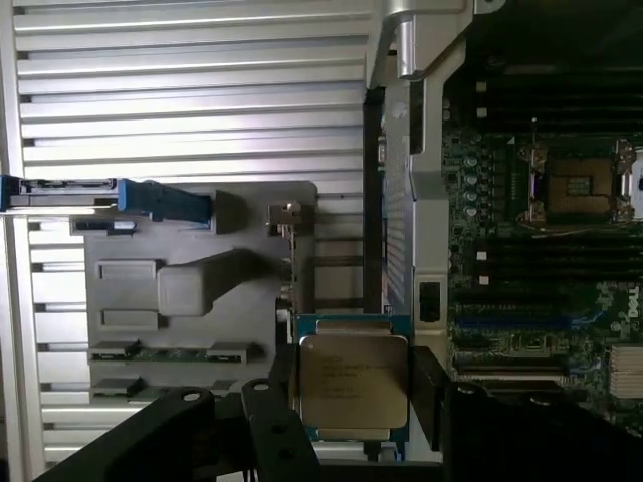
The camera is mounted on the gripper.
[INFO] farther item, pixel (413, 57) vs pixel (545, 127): pixel (545, 127)
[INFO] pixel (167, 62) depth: 36.0 centimetres
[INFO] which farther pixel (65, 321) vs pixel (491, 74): pixel (65, 321)
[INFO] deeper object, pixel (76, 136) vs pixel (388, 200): pixel (76, 136)
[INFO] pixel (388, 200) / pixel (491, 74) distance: 14.7 centimetres
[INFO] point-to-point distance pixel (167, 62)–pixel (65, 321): 26.6 centimetres
